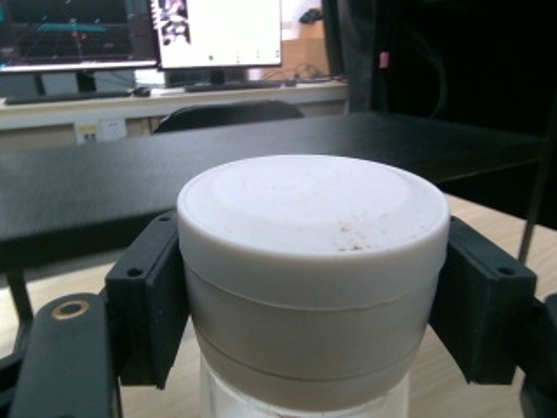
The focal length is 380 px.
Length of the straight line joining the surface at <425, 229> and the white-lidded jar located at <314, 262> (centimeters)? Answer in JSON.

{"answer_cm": 2.3}

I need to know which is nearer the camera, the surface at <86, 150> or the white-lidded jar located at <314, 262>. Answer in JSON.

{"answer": "white-lidded jar located at <314, 262>"}

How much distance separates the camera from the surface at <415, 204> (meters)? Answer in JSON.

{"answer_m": 0.078}

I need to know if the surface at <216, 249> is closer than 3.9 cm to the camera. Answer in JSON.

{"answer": false}

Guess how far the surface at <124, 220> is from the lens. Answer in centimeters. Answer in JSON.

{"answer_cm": 17.1}

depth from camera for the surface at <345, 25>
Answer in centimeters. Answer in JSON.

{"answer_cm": 141.5}

